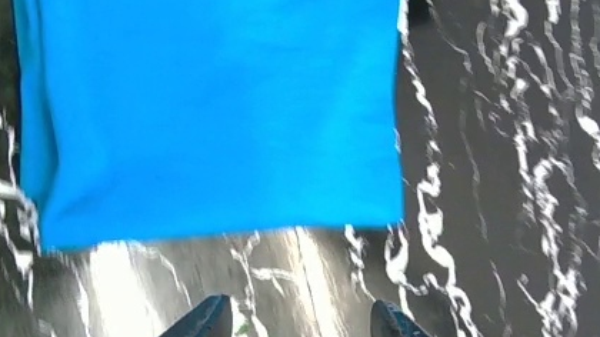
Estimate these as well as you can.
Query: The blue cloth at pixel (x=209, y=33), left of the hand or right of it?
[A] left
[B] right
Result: A
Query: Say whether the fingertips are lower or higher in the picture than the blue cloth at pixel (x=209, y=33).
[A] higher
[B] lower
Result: B
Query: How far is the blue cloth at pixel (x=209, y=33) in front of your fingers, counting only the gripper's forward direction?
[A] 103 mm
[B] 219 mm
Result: B
